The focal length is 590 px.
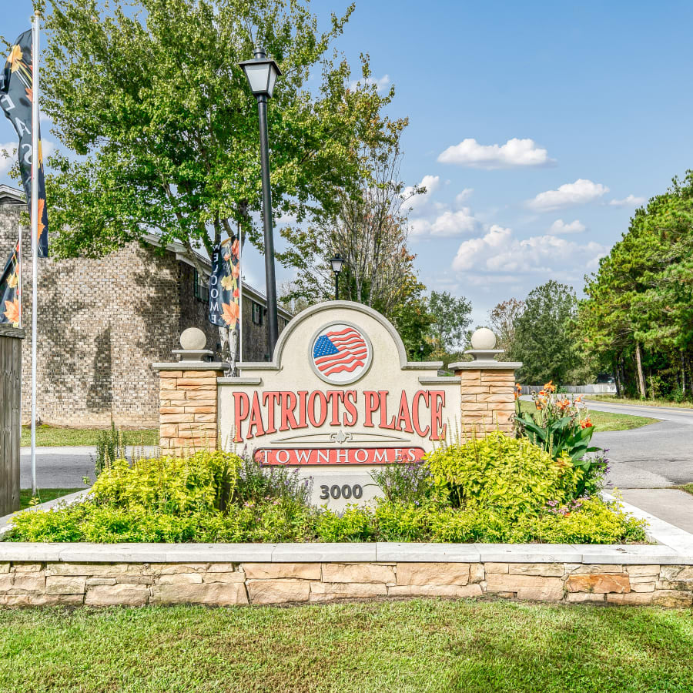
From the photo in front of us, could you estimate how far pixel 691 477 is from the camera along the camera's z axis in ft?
32.9

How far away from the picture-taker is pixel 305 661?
3643 millimetres

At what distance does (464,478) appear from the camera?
17.8 ft

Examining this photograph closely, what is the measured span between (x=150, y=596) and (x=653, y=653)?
357 centimetres

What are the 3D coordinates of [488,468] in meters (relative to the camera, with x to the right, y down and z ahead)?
(1.32, 1.14, 5.50)

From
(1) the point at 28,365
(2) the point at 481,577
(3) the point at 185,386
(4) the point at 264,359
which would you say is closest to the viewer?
(2) the point at 481,577

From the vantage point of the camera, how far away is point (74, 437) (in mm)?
17266

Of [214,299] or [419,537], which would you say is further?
[214,299]

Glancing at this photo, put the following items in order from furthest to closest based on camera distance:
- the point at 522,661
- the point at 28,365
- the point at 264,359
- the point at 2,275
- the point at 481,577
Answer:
the point at 264,359 > the point at 28,365 > the point at 2,275 > the point at 481,577 > the point at 522,661

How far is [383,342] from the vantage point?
6.32 m

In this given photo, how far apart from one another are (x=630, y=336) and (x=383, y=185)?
26.4 meters

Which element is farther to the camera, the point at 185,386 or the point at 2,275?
the point at 2,275

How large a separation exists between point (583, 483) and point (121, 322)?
681 inches

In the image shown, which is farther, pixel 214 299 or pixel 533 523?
pixel 214 299

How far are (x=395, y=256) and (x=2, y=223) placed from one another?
45.4ft

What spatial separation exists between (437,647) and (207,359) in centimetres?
385

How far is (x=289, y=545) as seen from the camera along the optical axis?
4.72m

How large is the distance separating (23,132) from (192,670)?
7.42m

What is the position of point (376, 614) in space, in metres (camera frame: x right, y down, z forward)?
(0.21, 1.94, 4.27)

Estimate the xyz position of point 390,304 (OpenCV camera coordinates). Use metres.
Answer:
(1.69, -1.63, 22.98)

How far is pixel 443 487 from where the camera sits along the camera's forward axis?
18.4ft

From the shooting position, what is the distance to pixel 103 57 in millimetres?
18406

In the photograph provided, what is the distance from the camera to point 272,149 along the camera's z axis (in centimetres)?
1817
